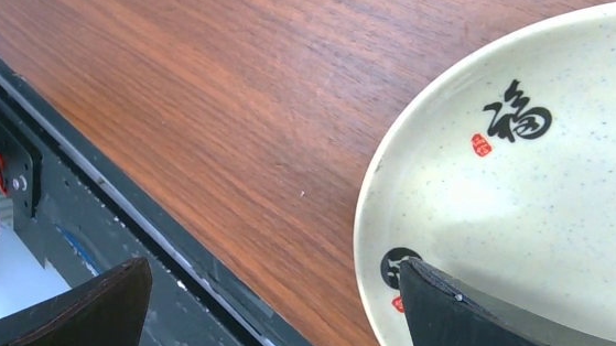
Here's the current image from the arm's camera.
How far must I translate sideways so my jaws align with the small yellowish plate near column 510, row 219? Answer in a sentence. It's 8.0 cm right.
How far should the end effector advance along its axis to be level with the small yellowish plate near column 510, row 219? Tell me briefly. Estimated 0.9 cm.
